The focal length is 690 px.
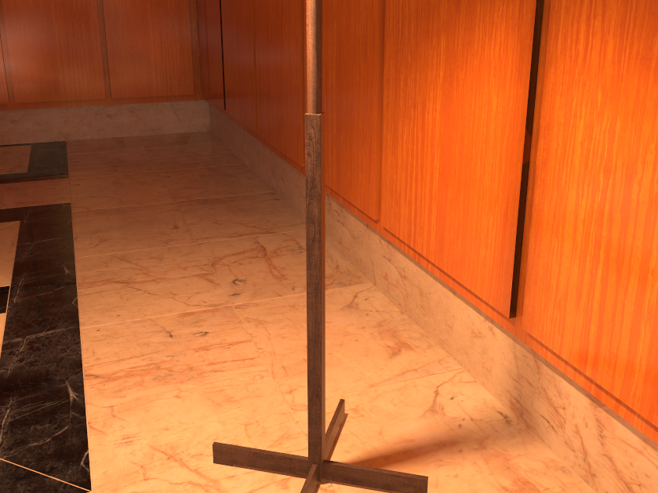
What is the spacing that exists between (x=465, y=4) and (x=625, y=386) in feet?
3.16

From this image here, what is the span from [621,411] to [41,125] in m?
4.52

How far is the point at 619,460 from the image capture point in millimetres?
1473

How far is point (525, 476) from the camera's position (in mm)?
1608

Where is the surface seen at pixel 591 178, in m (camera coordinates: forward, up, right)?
(1.35, 0.13, 0.52)

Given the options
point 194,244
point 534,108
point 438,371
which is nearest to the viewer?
point 534,108

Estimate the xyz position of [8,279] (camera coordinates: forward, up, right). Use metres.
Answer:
(2.66, -0.12, -1.21)

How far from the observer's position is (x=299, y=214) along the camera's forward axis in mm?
3386

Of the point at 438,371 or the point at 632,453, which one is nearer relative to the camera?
the point at 632,453

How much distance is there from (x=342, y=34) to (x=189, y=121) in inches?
118

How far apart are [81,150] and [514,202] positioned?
148 inches

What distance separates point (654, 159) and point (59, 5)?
4.43 meters

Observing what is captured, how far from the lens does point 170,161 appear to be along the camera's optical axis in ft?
14.5

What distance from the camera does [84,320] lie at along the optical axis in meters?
2.34

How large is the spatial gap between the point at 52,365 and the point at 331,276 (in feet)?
3.44

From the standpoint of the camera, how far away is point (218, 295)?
2.52 metres

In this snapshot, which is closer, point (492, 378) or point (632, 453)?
point (632, 453)

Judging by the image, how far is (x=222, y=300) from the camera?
248 cm

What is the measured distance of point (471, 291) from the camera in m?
1.85

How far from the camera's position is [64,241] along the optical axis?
3039 mm

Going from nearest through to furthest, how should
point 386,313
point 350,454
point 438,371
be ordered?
point 350,454
point 438,371
point 386,313

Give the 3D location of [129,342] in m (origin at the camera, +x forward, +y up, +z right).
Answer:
(2.20, -0.30, -0.62)

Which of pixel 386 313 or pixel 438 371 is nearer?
pixel 438 371
